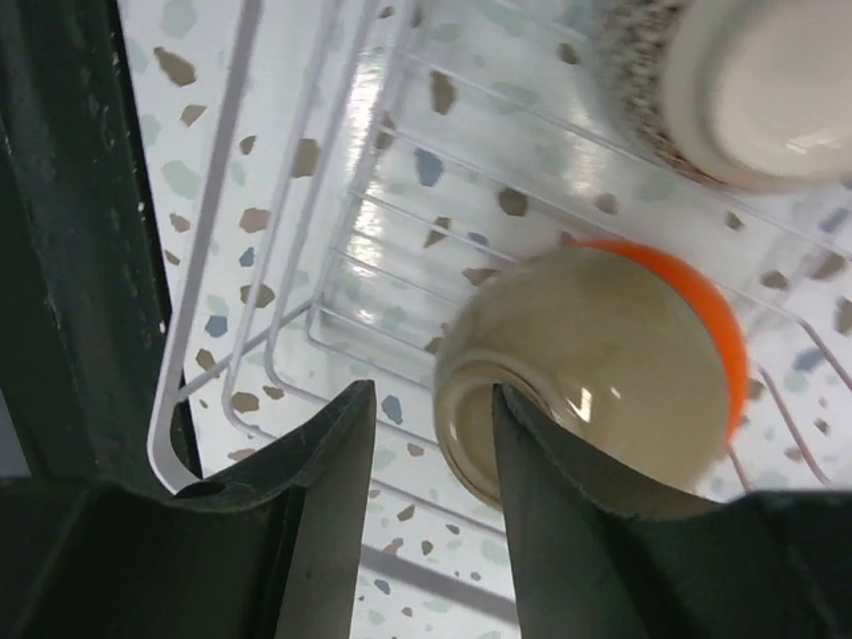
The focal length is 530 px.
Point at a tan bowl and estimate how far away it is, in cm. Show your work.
Pixel: (578, 326)
Endpoints: (435, 383), (721, 361)
Apparent span = √((721 - 435)² + (383 - 361)²) = 287 px
Physical span ≈ 9.6 cm
Depth = focal length · physical span / apparent span = 530 · 9.6 / 287 = 17.7 cm
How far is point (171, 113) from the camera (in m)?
0.24
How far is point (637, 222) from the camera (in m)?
0.24
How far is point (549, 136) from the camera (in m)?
0.23
